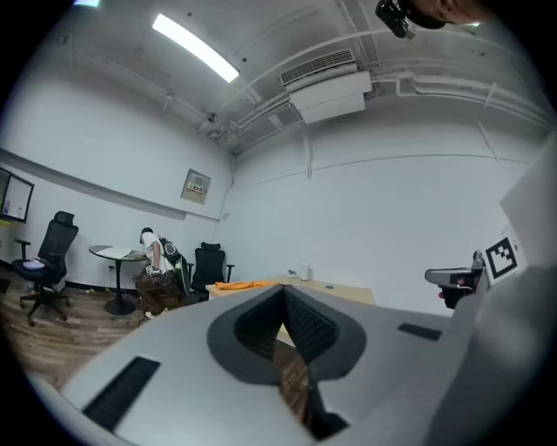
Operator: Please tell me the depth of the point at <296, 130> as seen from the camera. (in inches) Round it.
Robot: Roughly 78 inches.
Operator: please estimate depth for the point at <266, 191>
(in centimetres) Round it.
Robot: Roughly 206 centimetres.
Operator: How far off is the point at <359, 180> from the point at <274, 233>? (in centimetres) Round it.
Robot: Roughly 124 centimetres.
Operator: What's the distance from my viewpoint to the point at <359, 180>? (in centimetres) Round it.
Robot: Roughly 131 centimetres.
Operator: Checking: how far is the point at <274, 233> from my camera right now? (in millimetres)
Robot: Roughly 1793 millimetres.
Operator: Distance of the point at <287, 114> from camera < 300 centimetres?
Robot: Yes.
